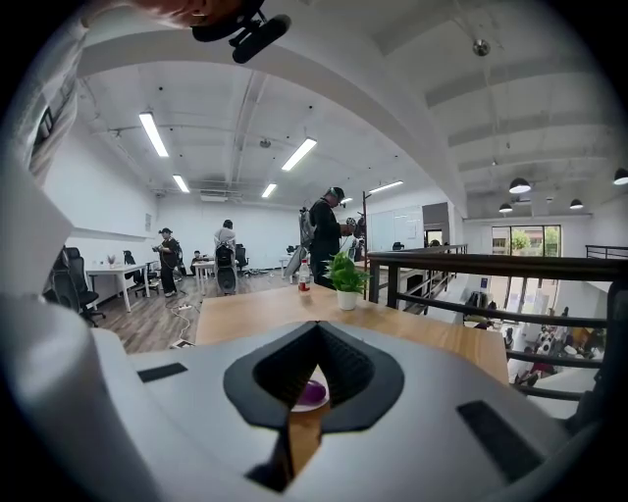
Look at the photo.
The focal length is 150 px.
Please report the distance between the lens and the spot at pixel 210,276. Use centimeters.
419.5 cm.
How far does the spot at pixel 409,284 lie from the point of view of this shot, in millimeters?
1890 mm.
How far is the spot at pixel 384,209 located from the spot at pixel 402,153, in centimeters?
216.0 cm.
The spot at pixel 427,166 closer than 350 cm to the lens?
Yes.
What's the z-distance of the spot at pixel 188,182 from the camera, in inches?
152.7 in.
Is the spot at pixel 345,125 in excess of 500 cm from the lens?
No.
